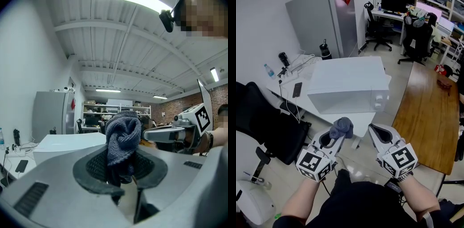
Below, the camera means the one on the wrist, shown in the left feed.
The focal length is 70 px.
measured depth of the surface at x=147, y=143 (meters) = 0.99
measured depth of the surface at x=70, y=121 (meters) = 0.97
nearer to lens (the surface at x=112, y=55 / the surface at x=144, y=95) = surface at x=112, y=55
the surface at x=158, y=121 vs the surface at x=84, y=108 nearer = surface at x=84, y=108
distance from camera to the surface at x=81, y=89 (meters) = 2.97
